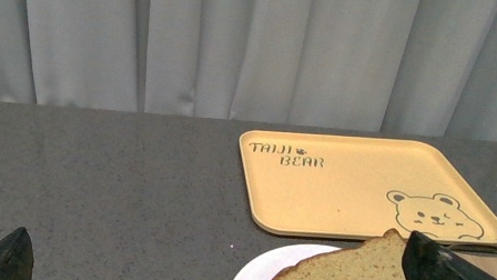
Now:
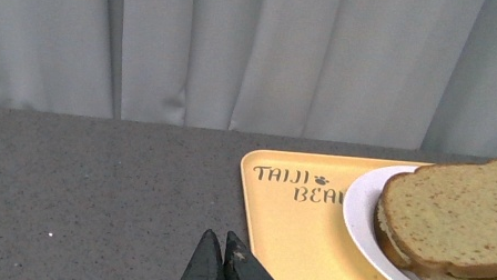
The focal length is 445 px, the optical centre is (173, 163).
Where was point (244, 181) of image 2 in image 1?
[242, 152]
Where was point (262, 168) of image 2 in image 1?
[255, 144]
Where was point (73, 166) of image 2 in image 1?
[112, 143]
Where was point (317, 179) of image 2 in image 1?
[298, 151]
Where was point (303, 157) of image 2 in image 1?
[287, 135]
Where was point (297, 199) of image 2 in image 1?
[283, 164]
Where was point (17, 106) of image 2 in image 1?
[62, 103]
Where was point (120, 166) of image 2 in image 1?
[147, 143]
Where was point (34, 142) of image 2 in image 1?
[80, 128]
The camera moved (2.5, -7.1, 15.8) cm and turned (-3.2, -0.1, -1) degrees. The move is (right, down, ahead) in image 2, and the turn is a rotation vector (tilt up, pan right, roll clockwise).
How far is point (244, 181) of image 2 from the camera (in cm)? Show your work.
Match in image 1: (242, 152)
Lens distortion: small
Without the rotation = (242, 152) rotated by (3.2, 0.1, 1) degrees = (243, 128)
Shift in y = 128 - 181 = -53 px
Pixels from centre = 128 - 163 = -35 px
Depth = (focal length * move down - pixels from centre * move ahead) / shift = (445 * (-7.1) - (-35) * 15.8) / (-53) = (-3159.5 - (-553)) / (-53) = -2606.5 / (-53) = 49.2 cm
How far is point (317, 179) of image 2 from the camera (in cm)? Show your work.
Match in image 1: (298, 151)
Lens distortion: small
Without the rotation = (298, 151) rotated by (3.2, 0.1, 1) degrees = (300, 128)
Shift in y = 128 - 179 = -51 px
Pixels from centre = 128 - 163 = -35 px
Depth = (focal length * move down - pixels from centre * move ahead) / shift = (445 * (-7.1) - (-35) * 15.8) / (-51) = (-3159.5 - (-553)) / (-51) = -2606.5 / (-51) = 51.1 cm
